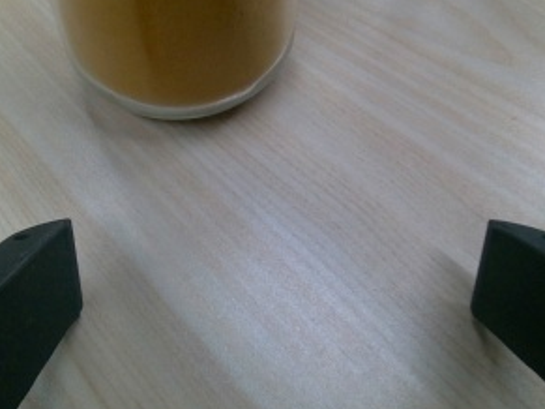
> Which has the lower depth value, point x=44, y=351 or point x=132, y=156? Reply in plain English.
The nearer one is point x=44, y=351.
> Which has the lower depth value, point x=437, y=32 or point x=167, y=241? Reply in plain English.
The nearer one is point x=167, y=241.
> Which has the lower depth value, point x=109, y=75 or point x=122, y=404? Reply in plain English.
The nearer one is point x=122, y=404.
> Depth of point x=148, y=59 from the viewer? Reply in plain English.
Approximately 11.5 cm.
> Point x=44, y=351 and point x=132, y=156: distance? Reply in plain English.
Estimated: 7.5 cm.
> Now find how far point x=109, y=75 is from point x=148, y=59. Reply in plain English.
That's roughly 1.8 cm.
